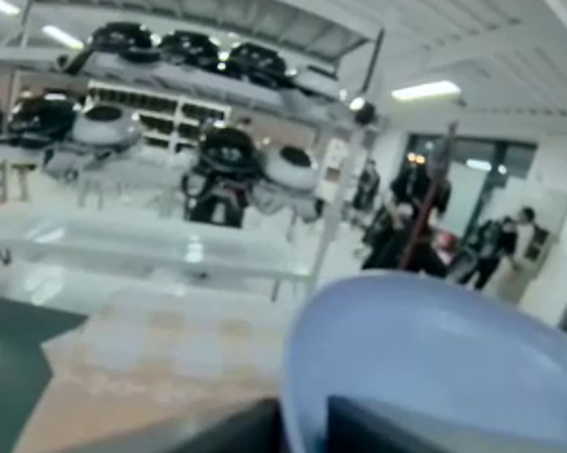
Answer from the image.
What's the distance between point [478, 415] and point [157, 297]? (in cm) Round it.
about 32 centimeters
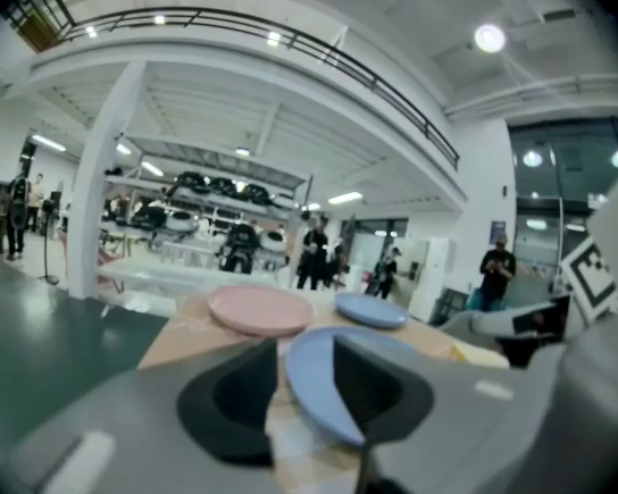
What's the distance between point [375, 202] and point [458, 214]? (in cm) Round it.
about 222 centimeters
